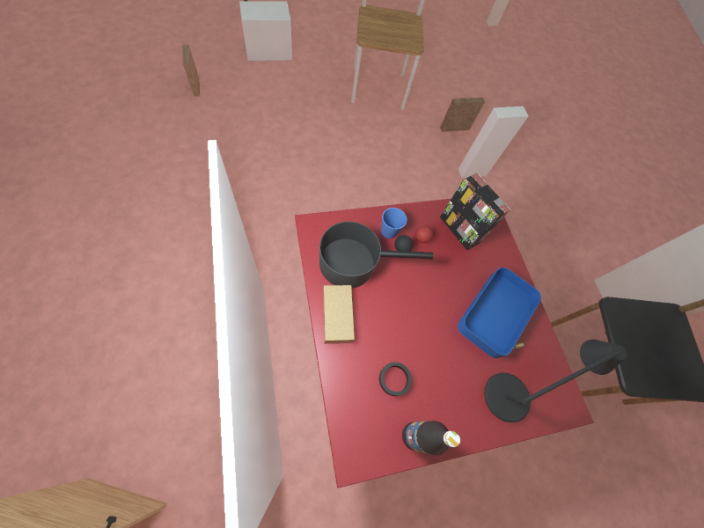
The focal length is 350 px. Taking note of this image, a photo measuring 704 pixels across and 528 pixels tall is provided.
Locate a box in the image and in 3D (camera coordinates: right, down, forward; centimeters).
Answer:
(338,314), at (-4.3, 15.9, 110.4)

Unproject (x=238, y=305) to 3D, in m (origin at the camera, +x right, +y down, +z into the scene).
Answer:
(-0.297, 0.109, 0.915)

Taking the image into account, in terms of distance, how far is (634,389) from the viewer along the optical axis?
1.468 m

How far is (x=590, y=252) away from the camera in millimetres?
2307

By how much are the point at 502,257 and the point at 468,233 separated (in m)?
0.178

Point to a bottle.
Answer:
[429,437]

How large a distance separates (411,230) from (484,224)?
266mm

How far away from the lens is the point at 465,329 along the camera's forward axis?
113.9cm

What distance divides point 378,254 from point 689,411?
6.894 ft

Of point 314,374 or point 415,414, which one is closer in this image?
point 415,414

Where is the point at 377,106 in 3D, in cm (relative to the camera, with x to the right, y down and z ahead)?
(18.9, -118.2, 264.8)

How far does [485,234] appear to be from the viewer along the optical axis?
4.079 feet

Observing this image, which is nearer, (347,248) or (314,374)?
(347,248)

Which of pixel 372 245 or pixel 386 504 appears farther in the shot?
pixel 386 504

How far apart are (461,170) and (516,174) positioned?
1.405 feet

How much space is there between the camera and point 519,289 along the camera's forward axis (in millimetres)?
1267

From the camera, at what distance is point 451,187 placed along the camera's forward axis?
240.5 centimetres

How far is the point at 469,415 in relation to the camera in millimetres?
1068

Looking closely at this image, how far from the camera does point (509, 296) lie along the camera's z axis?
1.251m
